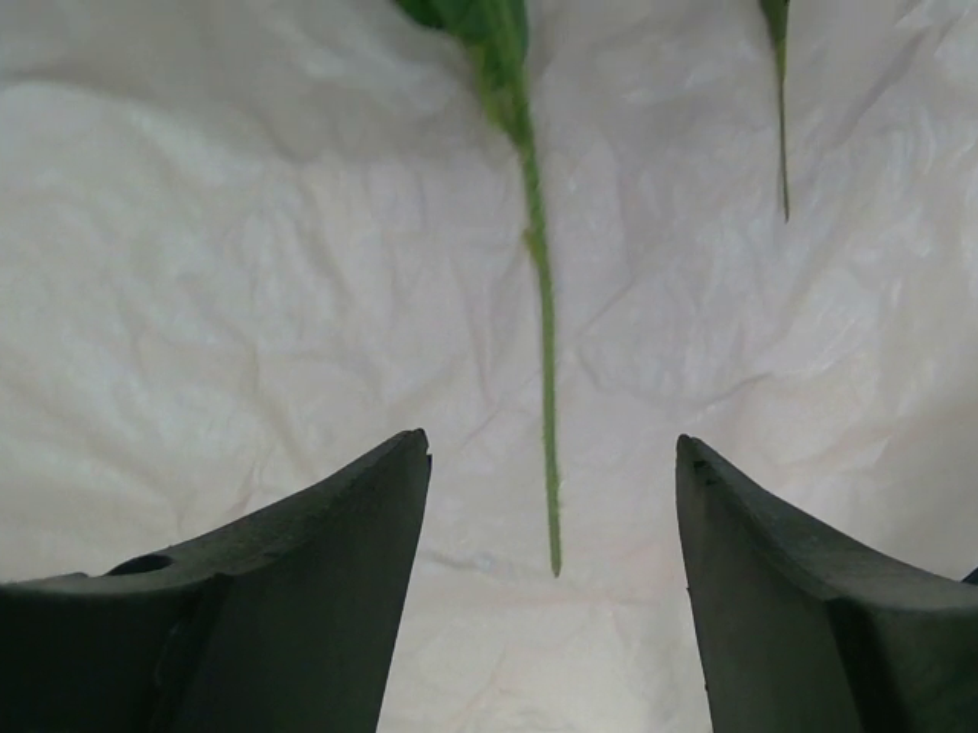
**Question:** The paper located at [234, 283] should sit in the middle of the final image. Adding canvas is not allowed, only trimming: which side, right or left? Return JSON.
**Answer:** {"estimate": "right"}

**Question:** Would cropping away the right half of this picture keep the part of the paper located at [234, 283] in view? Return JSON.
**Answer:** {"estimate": "yes"}

